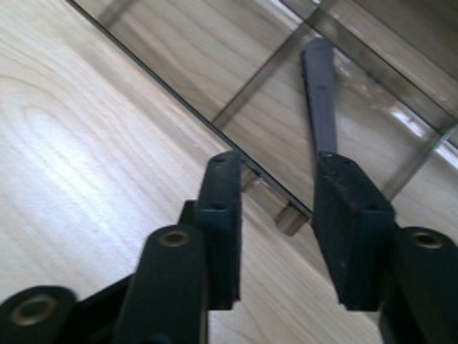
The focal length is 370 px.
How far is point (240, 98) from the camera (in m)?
0.164
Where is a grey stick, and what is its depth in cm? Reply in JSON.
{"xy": [319, 94], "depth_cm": 15.7}
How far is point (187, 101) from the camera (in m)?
0.164
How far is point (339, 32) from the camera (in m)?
0.165
